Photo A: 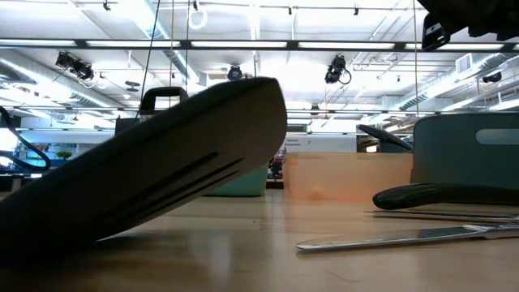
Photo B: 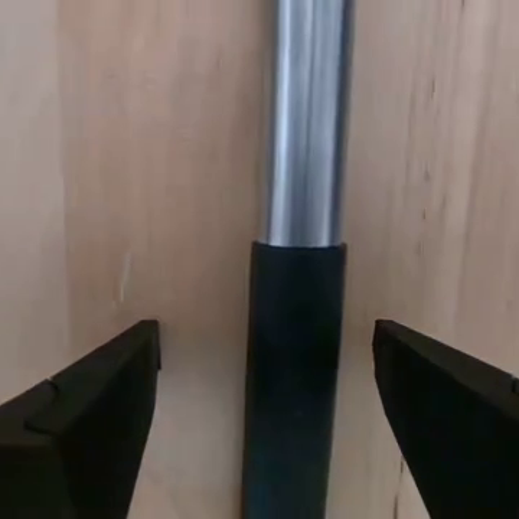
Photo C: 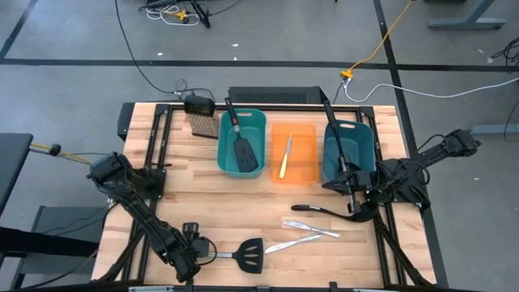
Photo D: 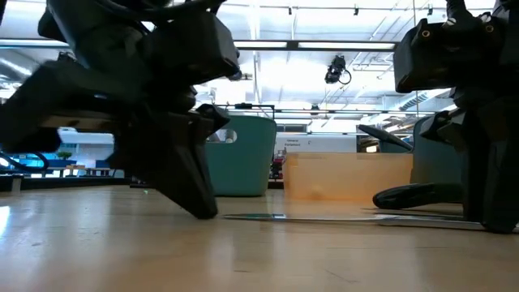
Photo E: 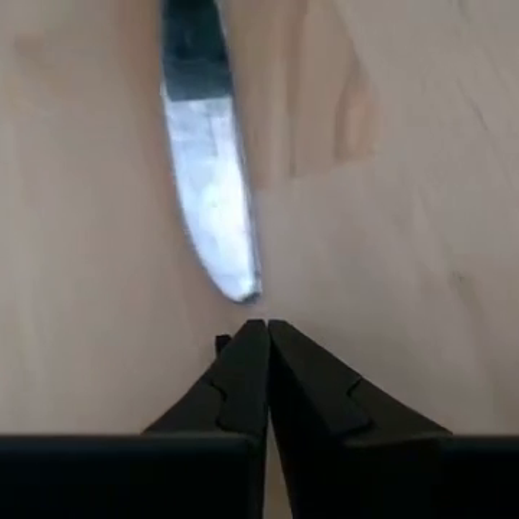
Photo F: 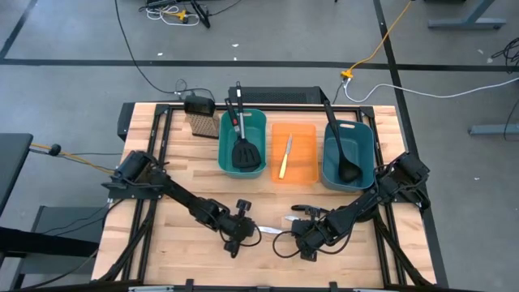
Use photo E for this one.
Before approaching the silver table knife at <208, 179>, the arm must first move 1 centimetre to the left and 4 centimetres up.
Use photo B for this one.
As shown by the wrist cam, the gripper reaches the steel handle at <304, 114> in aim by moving up.
